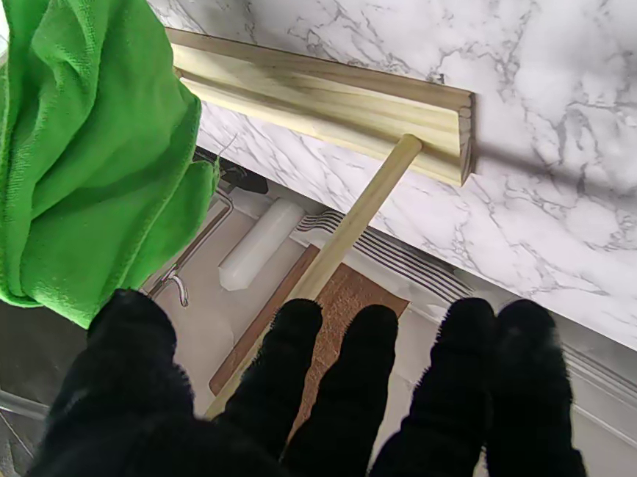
What depth does the camera see point 45,90 at (inches)? 9.2
Need to know if point 627,371 is further from the camera than point 303,114. Yes
How much distance separates the camera from point 591,303 (inches)? 14.1
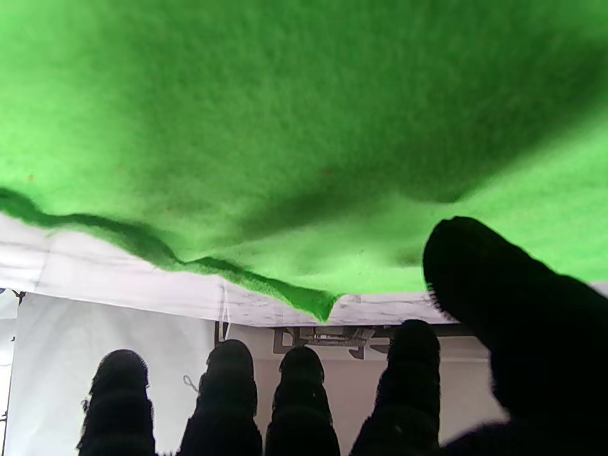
What depth does the camera see point 109,80 at (inches)? 2.5
Need to know if point 605,118 is further from the camera than point 240,265. No
How much distance separates the camera from point 413,233 (inches)? 5.5
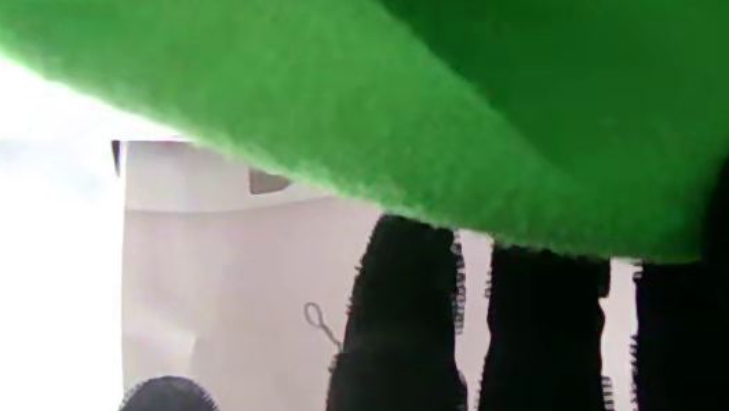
What depth does the camera see point 268,393 at (inches)? 22.8
How much distance separates the camera from point 206,282 (inches)? 24.1
